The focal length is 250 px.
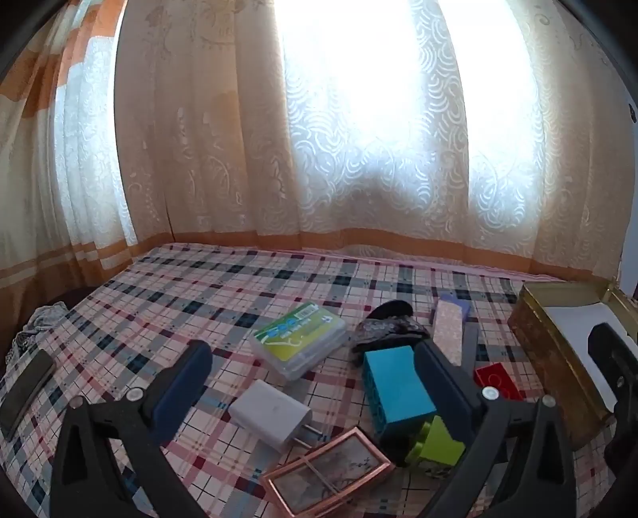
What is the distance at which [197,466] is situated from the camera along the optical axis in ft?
0.380

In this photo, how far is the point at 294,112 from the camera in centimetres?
29.0

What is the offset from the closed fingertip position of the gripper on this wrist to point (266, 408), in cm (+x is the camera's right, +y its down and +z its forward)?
(-3.1, 5.8, 1.5)

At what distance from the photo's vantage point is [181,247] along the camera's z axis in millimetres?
471

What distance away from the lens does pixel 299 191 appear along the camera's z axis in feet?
1.187

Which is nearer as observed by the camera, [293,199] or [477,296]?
[477,296]

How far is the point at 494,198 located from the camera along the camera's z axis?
0.278m

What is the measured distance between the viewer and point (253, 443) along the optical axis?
13.8 centimetres

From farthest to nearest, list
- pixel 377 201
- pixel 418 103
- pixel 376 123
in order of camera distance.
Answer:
pixel 377 201, pixel 376 123, pixel 418 103

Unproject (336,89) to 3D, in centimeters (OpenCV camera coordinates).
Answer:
(3.6, -26.9, 28.3)

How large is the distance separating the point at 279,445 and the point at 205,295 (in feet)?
0.780

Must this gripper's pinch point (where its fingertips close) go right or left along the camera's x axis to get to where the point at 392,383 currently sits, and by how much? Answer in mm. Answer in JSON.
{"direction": "right", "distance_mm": 55}

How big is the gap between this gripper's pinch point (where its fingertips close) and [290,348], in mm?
65

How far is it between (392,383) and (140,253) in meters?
0.616

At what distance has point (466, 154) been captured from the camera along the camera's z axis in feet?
0.855

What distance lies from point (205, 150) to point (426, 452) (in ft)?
1.617

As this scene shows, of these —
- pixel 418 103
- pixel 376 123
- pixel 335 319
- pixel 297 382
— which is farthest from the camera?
pixel 376 123

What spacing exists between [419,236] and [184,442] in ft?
1.289

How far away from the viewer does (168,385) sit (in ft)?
0.217

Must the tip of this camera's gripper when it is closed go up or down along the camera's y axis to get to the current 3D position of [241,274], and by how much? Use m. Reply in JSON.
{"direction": "up", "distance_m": 0.032}

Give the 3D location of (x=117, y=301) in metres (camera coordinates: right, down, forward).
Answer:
(-0.314, 0.046, 0.301)

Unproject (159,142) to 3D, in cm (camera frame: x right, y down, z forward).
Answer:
(-31.2, -26.6, 37.5)

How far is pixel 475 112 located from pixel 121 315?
1.909 feet

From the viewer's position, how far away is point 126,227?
1.534 feet

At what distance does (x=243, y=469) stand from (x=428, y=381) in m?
0.133

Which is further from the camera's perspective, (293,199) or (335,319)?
(293,199)
